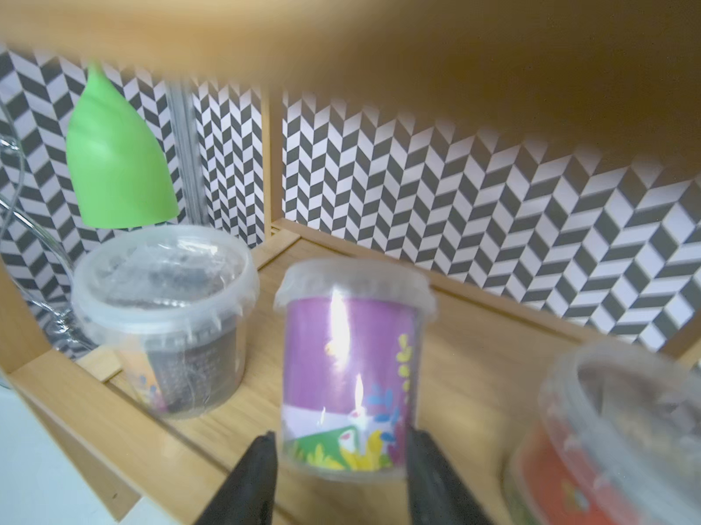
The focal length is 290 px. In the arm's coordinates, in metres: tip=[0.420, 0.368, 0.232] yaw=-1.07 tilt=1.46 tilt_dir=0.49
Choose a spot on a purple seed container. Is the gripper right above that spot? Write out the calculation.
Purple seed container: at (352, 367)
Where the gripper would land: (327, 442)
Error right in the picture: about 0.006 m
Error up in the picture: about 0.011 m
Picture right, in the arm's axes = (cos(yaw), sin(yaw)) = (cos(-1.07), sin(-1.07)) = (0.480, -0.877)
Picture up, in the arm's axes = (-sin(yaw), cos(yaw)) = (0.877, 0.480)
Move = error right * picture right + error up * picture up = 0.006 * (0.480, -0.877) + 0.011 * (0.877, 0.480) = (0.013, 0.000) m
Goal = tip + move = (0.420, 0.368) + (0.013, 0.000) = (0.433, 0.368) m
Length of the move = sqrt(0.013^2 + 0.000^2) = 0.013 m
Lined up (within 0.02 m)? 0.013 < 0.02, so yes
